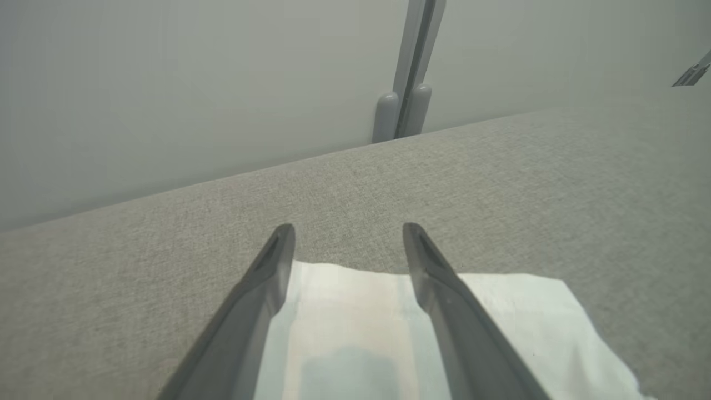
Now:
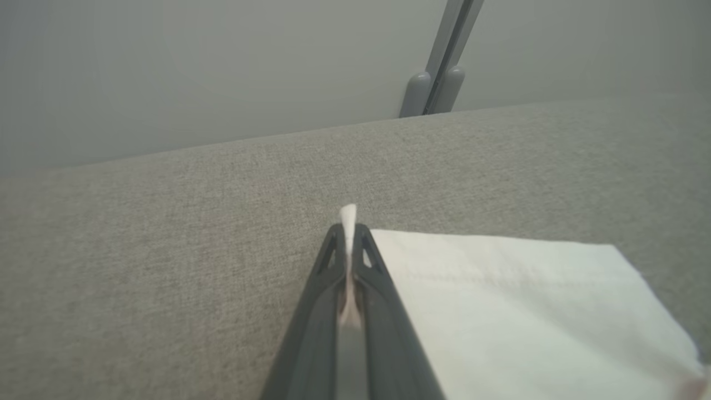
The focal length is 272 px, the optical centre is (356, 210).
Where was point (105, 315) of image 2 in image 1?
[59, 376]
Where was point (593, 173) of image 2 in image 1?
[539, 191]
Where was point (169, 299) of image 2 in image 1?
[117, 358]
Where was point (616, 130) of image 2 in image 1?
[565, 143]
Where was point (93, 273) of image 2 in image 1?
[48, 335]
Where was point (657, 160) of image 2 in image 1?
[606, 170]
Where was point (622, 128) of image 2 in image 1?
[572, 140]
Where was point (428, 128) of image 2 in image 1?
[379, 159]
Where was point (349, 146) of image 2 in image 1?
[299, 186]
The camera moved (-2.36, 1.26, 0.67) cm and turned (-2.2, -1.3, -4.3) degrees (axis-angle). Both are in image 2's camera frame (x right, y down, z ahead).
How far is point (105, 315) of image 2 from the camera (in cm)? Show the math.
Same point in image 1: (59, 376)
Lens distortion: too large to triangulate
Estimated depth ≈ 8.3 cm
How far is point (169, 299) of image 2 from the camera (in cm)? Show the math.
Same point in image 1: (117, 358)
Lens distortion: too large to triangulate
Estimated depth ≈ 8.8 cm
